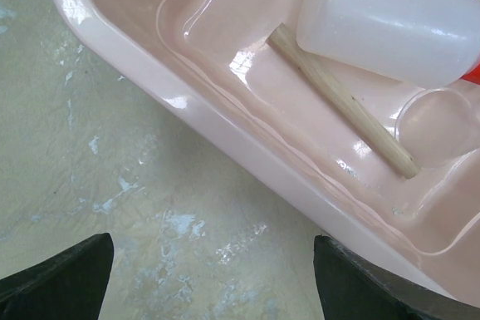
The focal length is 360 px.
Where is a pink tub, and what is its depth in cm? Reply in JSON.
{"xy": [467, 227], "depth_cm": 25.9}
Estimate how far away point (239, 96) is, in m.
0.259
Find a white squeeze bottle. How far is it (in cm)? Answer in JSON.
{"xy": [404, 29], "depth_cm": 20.8}
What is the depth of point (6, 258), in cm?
28.7
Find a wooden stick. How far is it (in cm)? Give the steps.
Pixel: (379, 140)
Endpoints: (274, 30), (415, 175)
Size in the image = √((415 − 274)² + (175 − 30)²) = 202 px
True size ≈ 15.3 cm
Depth = focal length × true size ÷ size in the image = 360 × 15.3 ÷ 202 = 27.3 cm
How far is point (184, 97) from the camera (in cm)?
12.2
